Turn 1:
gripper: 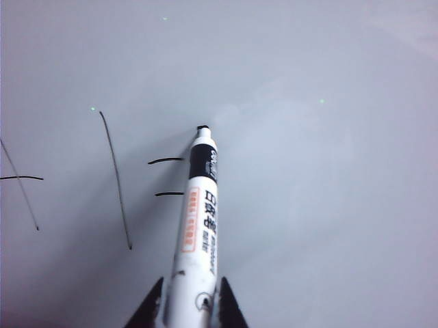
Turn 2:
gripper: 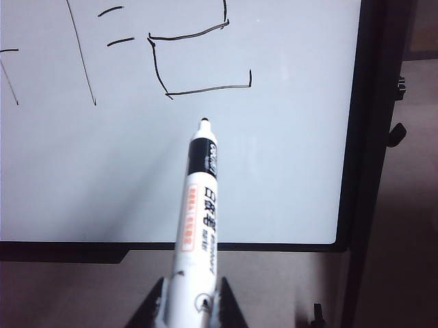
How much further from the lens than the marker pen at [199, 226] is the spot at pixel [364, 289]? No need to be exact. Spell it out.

Ninety-nine centimetres.

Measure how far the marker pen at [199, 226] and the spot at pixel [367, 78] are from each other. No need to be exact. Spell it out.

Twenty-six centimetres.

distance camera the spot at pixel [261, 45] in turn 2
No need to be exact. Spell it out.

Thirty centimetres.

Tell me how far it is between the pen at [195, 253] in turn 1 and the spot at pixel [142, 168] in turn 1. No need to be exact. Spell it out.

Thirteen centimetres.

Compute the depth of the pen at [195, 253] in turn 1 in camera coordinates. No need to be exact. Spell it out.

Ten centimetres.

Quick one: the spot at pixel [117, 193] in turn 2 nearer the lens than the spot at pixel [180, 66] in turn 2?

No.

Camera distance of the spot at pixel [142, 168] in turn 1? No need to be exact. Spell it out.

Twenty-two centimetres.

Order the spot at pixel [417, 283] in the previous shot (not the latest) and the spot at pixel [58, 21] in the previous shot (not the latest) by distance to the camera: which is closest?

The spot at pixel [58, 21] in the previous shot (not the latest).

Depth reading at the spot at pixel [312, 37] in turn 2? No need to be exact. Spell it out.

Twenty-nine centimetres.

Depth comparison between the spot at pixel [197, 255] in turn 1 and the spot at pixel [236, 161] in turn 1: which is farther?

The spot at pixel [236, 161] in turn 1.

